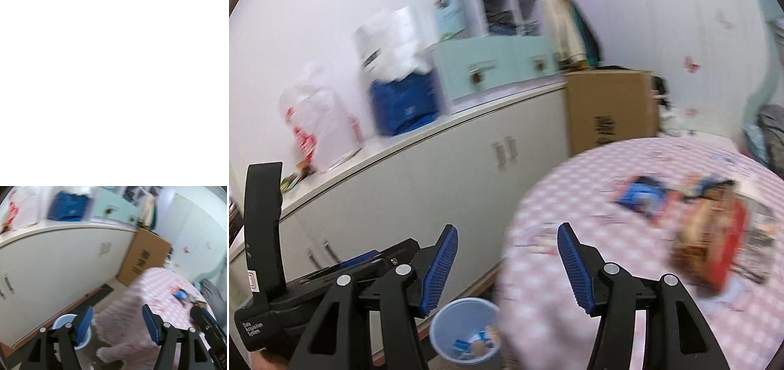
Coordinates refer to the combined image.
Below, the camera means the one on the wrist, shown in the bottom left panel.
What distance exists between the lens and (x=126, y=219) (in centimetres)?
88.5

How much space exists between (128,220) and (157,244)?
0.432 m

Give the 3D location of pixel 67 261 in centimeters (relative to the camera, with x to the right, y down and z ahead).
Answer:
(-28.4, -10.2, 52.6)

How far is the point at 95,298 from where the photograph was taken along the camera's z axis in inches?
41.54

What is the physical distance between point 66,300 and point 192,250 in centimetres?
198.6

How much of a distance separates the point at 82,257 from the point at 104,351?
0.579 m

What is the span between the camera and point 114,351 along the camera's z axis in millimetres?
240

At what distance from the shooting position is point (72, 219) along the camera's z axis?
1.627ft

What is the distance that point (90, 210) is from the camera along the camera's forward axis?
0.549 m

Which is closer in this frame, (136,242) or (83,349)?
(83,349)

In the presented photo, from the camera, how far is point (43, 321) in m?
0.564

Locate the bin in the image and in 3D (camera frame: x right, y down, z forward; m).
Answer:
[61,322], at (-0.363, 0.303, 0.523)

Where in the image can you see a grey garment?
[215,300]

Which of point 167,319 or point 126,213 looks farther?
point 126,213

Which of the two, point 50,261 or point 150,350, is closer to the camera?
point 150,350

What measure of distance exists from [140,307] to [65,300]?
2.285 feet

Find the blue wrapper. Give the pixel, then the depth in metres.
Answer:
[181, 294], 0.270 metres

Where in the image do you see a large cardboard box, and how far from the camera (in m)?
(145, 257), 1.079 m

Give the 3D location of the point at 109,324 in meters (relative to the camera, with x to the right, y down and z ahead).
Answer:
(-0.018, 0.211, 0.393)

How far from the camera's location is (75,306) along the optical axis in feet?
2.898

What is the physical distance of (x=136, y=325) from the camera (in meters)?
0.221
